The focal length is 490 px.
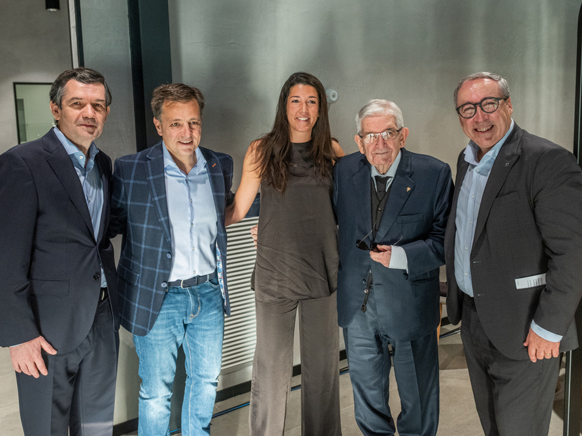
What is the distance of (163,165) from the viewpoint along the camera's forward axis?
2290mm

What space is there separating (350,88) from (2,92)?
5.88 m

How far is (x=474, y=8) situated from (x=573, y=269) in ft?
11.3

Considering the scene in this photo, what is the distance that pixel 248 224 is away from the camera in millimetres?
3400

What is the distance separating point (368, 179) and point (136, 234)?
1.13m

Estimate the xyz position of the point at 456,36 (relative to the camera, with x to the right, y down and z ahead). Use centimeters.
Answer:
(149, -162, 435)

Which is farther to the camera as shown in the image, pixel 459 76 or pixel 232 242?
pixel 459 76

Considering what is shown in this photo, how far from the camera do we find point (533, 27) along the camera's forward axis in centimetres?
489

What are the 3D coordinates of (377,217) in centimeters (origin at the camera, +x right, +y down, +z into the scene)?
(42, 0, 234)

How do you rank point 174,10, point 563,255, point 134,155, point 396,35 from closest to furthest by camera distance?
point 563,255 < point 134,155 < point 174,10 < point 396,35

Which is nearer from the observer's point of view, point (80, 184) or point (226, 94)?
point (80, 184)

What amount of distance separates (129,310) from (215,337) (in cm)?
46

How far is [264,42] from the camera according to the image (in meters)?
3.24

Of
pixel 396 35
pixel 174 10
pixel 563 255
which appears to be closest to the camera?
pixel 563 255

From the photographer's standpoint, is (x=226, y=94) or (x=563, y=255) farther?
(x=226, y=94)

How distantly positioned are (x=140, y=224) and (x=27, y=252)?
548mm

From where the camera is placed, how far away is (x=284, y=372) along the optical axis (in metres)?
2.57

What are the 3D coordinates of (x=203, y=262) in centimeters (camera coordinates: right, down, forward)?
(-42, 21, 233)

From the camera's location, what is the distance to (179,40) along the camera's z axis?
9.52 feet

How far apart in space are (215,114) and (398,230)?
4.82 feet

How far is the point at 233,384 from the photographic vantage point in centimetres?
356

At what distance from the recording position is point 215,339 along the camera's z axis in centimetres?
246

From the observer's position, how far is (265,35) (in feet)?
10.6
